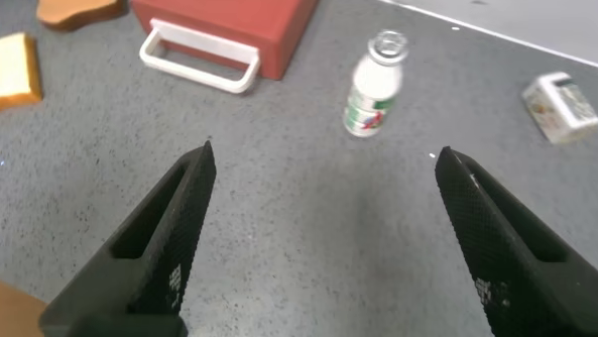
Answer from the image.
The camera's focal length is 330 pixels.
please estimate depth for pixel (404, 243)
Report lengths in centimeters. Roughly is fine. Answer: 37 centimeters
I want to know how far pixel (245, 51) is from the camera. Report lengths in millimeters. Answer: 404 millimeters
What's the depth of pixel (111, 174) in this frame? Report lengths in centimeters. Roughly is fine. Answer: 40 centimeters
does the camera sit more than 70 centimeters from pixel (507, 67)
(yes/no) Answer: no
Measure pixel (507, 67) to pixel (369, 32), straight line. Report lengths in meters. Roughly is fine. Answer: 0.20 meters
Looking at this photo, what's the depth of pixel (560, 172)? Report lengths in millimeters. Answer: 402 millimeters
